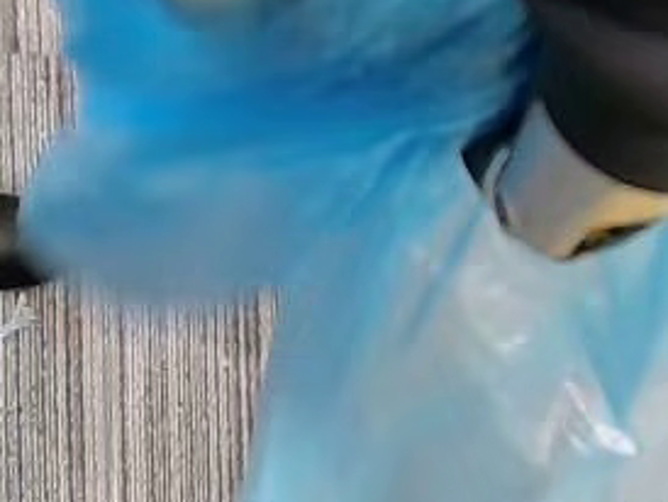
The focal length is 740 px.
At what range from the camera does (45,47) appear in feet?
1.859

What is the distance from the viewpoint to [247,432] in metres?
0.613

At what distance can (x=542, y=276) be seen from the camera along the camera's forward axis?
0.452ft

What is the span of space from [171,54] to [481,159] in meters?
0.047

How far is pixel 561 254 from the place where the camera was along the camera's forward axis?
11.4 centimetres

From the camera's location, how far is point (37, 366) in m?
0.582

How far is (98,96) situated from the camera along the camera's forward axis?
4.45 inches

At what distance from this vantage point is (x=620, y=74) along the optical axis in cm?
6.3

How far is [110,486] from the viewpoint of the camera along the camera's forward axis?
1.955 ft

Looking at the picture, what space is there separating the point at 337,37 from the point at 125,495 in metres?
0.566

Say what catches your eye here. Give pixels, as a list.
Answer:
- blue rubbish bag (454, 371)

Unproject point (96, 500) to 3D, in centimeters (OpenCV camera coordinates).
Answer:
(-16.8, 17.9, 59.5)

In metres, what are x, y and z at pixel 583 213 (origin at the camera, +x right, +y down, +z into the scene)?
(0.034, -0.005, 0.097)

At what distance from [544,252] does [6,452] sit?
550 millimetres
